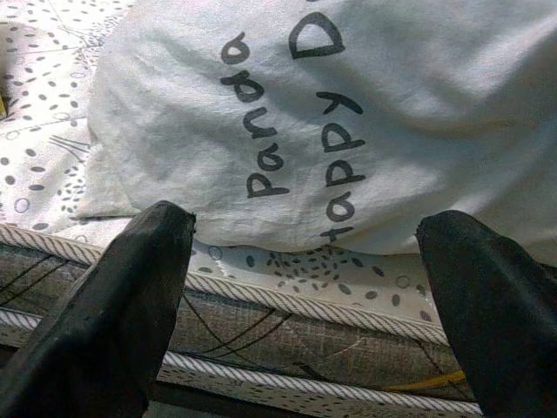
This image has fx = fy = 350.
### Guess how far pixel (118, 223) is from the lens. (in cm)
23 cm.

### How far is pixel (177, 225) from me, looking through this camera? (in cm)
9 cm.

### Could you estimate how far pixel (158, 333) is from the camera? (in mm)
78 mm.

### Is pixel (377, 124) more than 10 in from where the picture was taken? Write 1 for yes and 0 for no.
0

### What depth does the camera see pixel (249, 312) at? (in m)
0.22 m.

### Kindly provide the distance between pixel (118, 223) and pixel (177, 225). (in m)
0.17 m.

